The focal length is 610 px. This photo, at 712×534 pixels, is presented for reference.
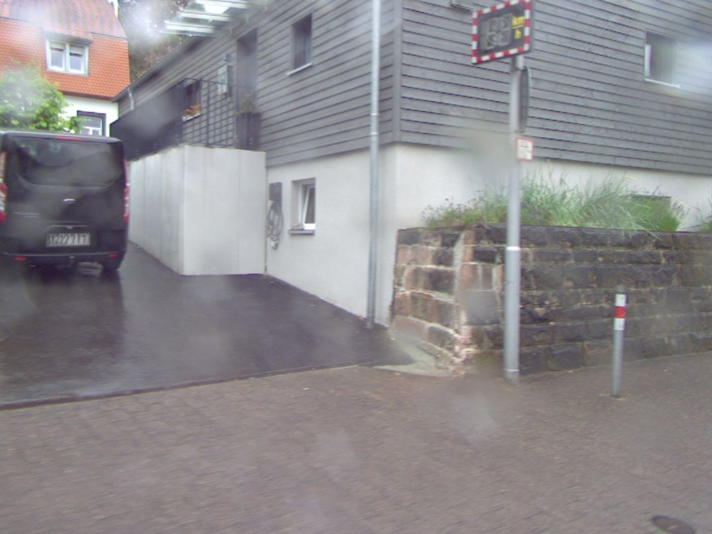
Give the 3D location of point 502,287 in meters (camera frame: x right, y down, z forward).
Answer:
(1.33, 0.18, 5.93)

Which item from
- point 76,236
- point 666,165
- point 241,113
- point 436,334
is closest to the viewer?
point 436,334

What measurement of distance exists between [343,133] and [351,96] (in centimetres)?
50

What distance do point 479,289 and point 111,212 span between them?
4.98 meters

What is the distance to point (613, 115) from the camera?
9.68 metres

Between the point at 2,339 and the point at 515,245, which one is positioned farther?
the point at 2,339

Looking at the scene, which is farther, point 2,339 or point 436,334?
point 2,339

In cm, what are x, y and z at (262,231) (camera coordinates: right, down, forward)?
(-156, -56, 998)

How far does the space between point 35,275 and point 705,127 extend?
10896 mm

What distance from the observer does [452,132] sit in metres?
7.75

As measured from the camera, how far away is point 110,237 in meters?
8.11

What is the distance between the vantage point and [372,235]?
7.48m

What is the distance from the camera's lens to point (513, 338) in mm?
6221

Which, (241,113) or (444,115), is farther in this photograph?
(241,113)

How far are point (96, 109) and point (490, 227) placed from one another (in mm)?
27525

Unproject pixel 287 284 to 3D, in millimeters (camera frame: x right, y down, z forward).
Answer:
(-1043, 249, 9167)

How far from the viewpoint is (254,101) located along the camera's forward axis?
993 centimetres

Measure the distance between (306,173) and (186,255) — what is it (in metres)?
2.24

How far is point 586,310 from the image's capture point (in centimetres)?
693

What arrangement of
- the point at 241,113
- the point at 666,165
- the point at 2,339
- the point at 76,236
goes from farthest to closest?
the point at 666,165, the point at 241,113, the point at 76,236, the point at 2,339

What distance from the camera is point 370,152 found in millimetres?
7353

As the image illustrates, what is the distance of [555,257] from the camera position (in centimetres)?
683

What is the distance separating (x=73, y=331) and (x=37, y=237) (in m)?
1.30
